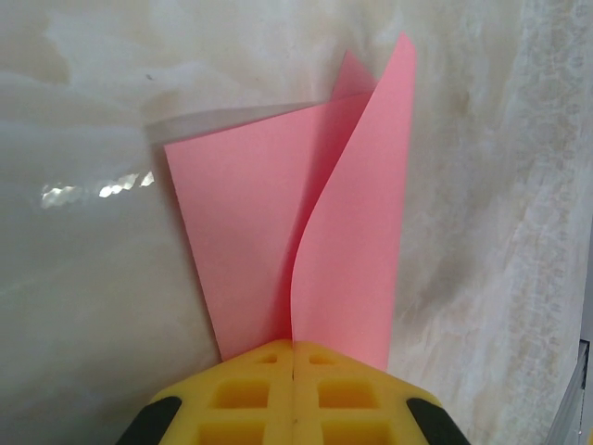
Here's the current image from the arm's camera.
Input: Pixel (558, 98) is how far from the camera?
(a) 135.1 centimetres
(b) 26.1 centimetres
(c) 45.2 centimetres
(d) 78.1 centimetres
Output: b
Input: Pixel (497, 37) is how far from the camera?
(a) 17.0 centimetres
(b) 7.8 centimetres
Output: a
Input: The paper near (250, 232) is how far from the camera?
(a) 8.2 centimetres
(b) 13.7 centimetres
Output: a
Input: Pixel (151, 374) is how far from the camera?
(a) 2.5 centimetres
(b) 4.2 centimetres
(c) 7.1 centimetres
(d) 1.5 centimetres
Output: c
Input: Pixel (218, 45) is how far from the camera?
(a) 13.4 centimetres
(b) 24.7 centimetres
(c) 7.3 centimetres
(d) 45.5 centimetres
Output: c
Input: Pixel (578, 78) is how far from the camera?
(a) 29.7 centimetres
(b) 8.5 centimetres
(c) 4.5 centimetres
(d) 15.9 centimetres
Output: a
